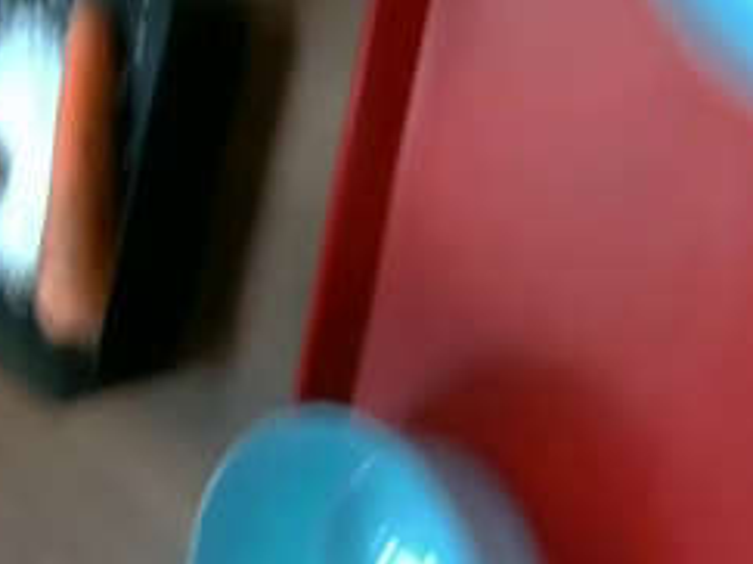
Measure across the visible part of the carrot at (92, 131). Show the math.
Physical size ≈ 14.4 cm
Edge pixels: (67, 343), (107, 14)
Apparent size = √((107 - 67)² + (343 - 14)²) = 331 px
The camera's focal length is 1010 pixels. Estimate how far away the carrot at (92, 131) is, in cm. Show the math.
Distance from the camera = focal length × physical size / apparent size = 1010 × 14.4 / 331 = 43.9 cm
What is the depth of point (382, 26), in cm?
33.2
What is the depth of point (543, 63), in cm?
30.6
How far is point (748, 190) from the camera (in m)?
0.266
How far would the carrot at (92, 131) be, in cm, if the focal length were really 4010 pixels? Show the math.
Distance from the camera = focal length × physical size / apparent size = 4010 × 14.4 / 331 = 174.5 cm
